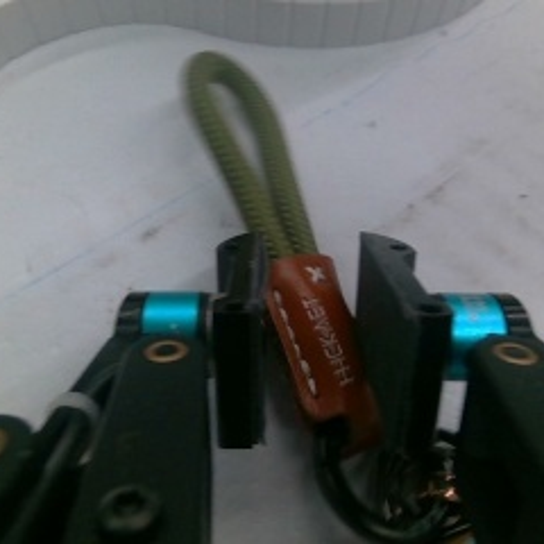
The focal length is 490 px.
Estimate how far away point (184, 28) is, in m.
0.159
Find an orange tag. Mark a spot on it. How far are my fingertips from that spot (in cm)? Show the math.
Where the fingertips would meet: pixel (309, 304), depth ≈ 11.4 cm
Orange tag: pixel (311, 318), depth ≈ 9.2 cm
Forward = object depth − fingertip depth = 9.2 − 11.4 = -2.2 cm
Right of the fingertips ≈ -0.1 cm
Down from the fingertips ≈ 0.1 cm
Total distance = √(forward² + right² + down²) = √((-2.2)² + (-0.1)² + 0.1²) = 2.2 cm
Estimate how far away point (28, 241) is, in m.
0.122
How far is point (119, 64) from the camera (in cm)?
15.1
